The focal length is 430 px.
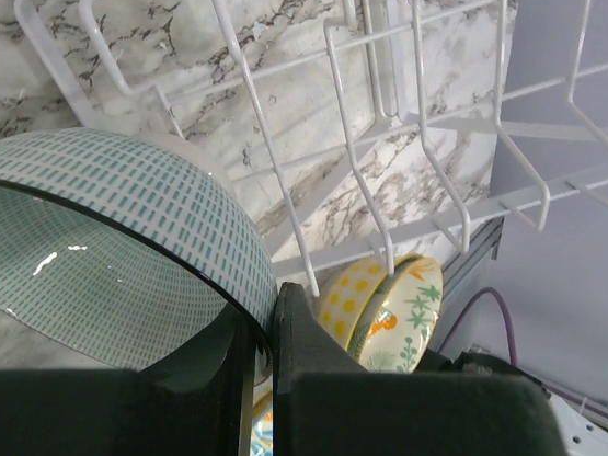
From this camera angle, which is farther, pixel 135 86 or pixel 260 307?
pixel 135 86

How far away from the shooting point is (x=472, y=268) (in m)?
0.626

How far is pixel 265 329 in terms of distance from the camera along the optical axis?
105 millimetres

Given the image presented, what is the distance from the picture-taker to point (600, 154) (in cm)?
51.9

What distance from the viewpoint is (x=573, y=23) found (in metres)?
0.475

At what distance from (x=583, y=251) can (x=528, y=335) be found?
191 millimetres

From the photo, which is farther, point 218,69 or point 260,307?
point 218,69

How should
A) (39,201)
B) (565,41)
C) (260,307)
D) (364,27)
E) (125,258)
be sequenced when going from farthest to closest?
(565,41) → (364,27) → (125,258) → (39,201) → (260,307)

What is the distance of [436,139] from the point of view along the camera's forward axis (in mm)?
418

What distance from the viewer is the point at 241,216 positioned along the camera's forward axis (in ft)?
0.401

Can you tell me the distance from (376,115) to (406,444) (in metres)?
0.314

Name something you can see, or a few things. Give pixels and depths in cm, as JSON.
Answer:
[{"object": "pale teal bowl", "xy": [101, 255], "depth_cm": 16.8}]

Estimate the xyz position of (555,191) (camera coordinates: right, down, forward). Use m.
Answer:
(0.130, -0.019, 0.224)

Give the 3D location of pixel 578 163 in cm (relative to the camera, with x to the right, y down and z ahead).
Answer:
(34.1, -7.9, 54.0)

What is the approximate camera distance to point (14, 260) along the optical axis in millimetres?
148

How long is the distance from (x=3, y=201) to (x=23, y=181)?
0.205 feet

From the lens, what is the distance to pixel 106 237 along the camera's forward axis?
16.7 cm

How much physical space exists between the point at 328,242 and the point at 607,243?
442mm
